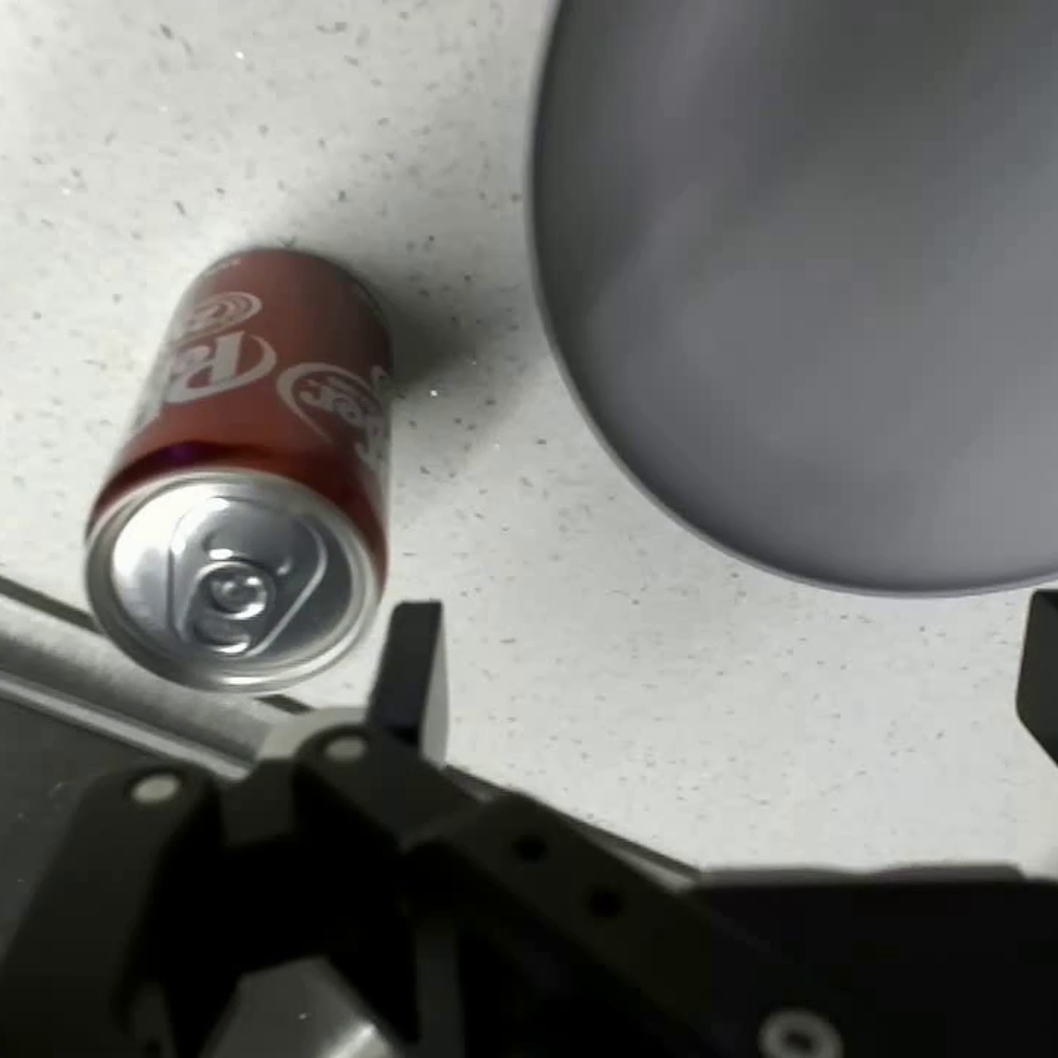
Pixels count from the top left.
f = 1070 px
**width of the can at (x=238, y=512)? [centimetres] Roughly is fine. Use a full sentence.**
The span of the can at (x=238, y=512) from edge to edge is 5 centimetres.

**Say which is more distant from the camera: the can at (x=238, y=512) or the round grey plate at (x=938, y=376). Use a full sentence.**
Given the can at (x=238, y=512) and the round grey plate at (x=938, y=376), the farther one from the lens is the round grey plate.

